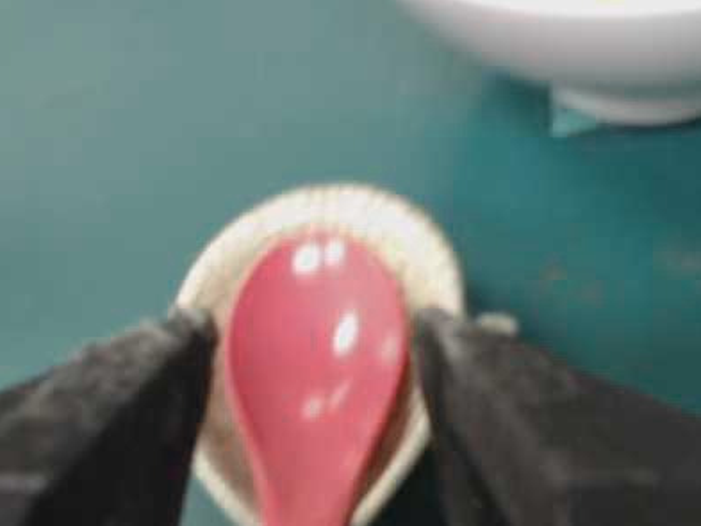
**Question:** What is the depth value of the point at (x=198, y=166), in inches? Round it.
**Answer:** About 13 inches.

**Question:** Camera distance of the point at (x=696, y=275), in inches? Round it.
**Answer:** That's 10 inches.

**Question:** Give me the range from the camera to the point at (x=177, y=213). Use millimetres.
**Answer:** Roughly 310 millimetres from the viewpoint.

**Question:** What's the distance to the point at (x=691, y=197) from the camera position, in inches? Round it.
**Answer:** 11 inches from the camera.

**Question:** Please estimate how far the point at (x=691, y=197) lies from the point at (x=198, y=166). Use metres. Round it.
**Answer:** That's roughly 0.13 metres.

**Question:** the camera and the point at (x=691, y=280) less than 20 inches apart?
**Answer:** Yes.

